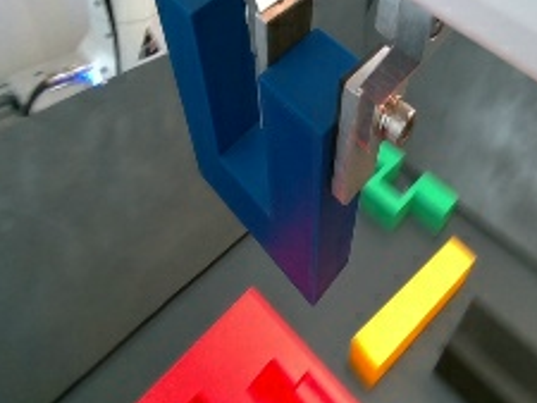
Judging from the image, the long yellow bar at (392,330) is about 208 millimetres long.
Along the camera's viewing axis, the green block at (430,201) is 570 millimetres out.
